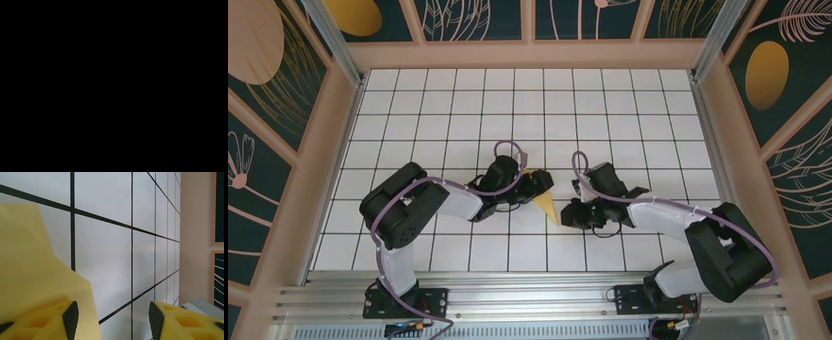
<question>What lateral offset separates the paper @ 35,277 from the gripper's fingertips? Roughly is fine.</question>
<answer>To line the gripper up with the paper @ 35,277, it needs to move 0.05 m to the left.</answer>
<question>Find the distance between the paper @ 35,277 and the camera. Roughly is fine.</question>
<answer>As far as I can tell, the paper @ 35,277 is 0.08 m from the camera.</answer>
